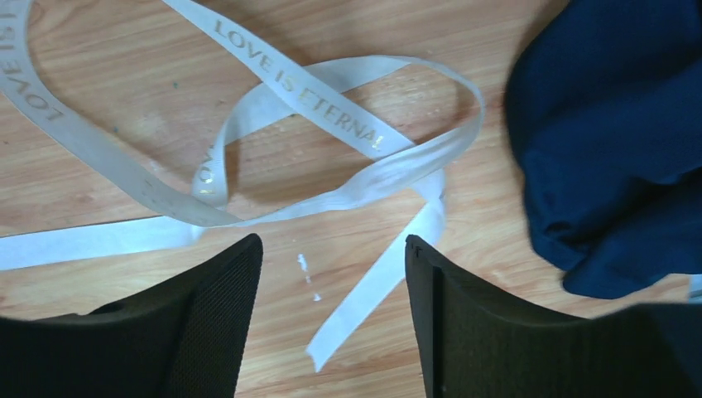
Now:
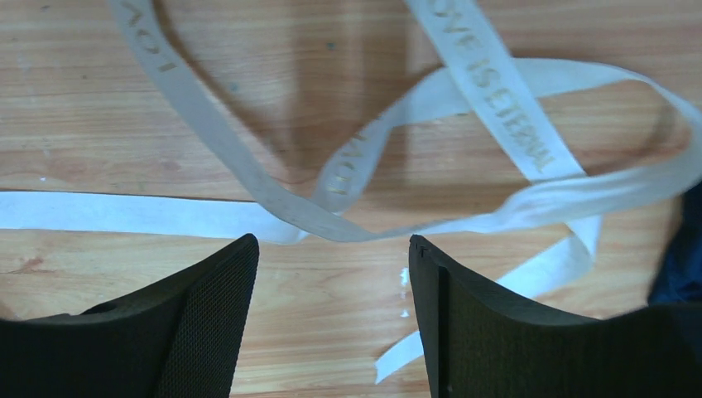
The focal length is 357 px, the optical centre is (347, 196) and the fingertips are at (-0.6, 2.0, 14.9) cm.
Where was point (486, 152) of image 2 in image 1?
[326, 142]
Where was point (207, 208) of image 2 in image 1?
[124, 228]
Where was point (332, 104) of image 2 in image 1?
[192, 128]
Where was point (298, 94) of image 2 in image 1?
[164, 125]
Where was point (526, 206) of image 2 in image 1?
[375, 181]
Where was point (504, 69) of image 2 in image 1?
[300, 75]
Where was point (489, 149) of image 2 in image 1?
[327, 139]
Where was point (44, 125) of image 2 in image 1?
out of view
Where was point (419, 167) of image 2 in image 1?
[277, 164]
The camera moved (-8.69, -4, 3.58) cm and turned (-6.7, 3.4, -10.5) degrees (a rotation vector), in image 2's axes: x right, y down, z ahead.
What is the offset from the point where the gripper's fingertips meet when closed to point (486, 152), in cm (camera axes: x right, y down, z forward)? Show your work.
Same point in image 1: (326, 142)
Lens distortion: small
With the camera's turn undone = (326, 142) rotated by (6.7, -3.4, 10.5) degrees = (318, 93)
Parallax in x = 318 - 486 = -168 px
Pixels from centre = 318 - 347 = -29 px
Depth = (focal length * move right - pixels from centre * move ahead) / parallax = (357 * (-8.69) - (-29) * 3.58) / (-168) = (-3102.33 - (-103.82)) / (-168) = -2998.51 / (-168) = 17.8 cm
Right of the camera = (x - centre x) * depth / focal length = (486 - 347) * 17.8 / 357 = 6.9 cm
Down from the camera = (y - centre y) * depth / focal length = (152 - 196) * 17.8 / 357 = -2.2 cm
Offset = (right, down, depth) - fingertips = (6.9, -2.2, 17.8) - (-0.6, 2.0, 14.9) = (7.5, -4.2, 2.9) cm
Between the fingers? no
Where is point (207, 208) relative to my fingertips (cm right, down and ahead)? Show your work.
Same point in image 1: (124, 228)
Lens distortion: small
With the camera's turn undone = (124, 228) rotated by (6.7, -3.4, 10.5) degrees = (94, 142)
Parallax in x = 94 - 207 = -113 px
Pixels from centre = 94 - 347 = -253 px
Depth = (focal length * move right - pixels from centre * move ahead) / parallax = (357 * (-8.69) - (-253) * 3.58) / (-113) = (-3102.33 - (-905.74)) / (-113) = -2196.59 / (-113) = 19.4 cm
Right of the camera = (x - centre x) * depth / focal length = (207 - 347) * 19.4 / 357 = -7.6 cm
Down from the camera = (y - centre y) * depth / focal length = (208 - 196) * 19.4 / 357 = 0.7 cm
Offset = (right, down, depth) - fingertips = (-7.6, 0.7, 19.4) - (-0.6, 2.0, 14.9) = (-7.0, -1.3, 4.5) cm
Between the fingers? no
